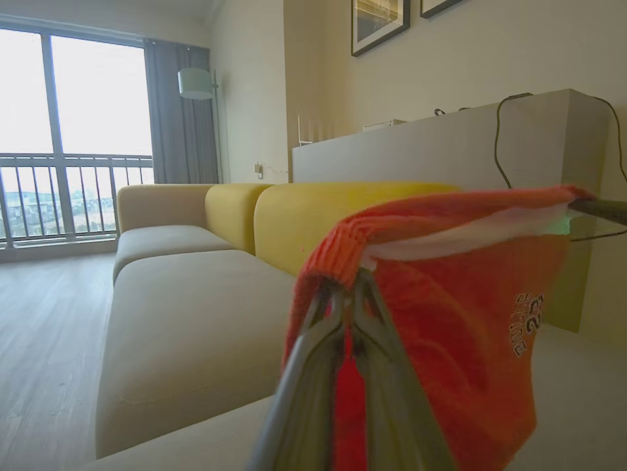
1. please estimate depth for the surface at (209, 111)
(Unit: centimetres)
Close to 340.6 centimetres.
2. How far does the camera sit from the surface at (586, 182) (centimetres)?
The surface at (586, 182) sits about 71.5 centimetres away.
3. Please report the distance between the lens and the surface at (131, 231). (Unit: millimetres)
Maybe 2277 millimetres.
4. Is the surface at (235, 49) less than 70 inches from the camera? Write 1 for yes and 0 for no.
0
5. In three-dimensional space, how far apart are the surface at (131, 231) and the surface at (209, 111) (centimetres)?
Roughly 170.7 centimetres.
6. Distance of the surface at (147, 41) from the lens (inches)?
It's 123.2 inches away.
